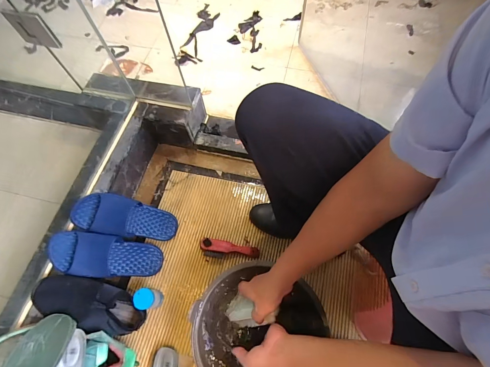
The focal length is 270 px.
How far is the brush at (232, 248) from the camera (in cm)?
78.6
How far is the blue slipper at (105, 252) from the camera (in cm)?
70.2
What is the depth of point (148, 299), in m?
0.68
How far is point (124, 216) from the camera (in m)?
0.72
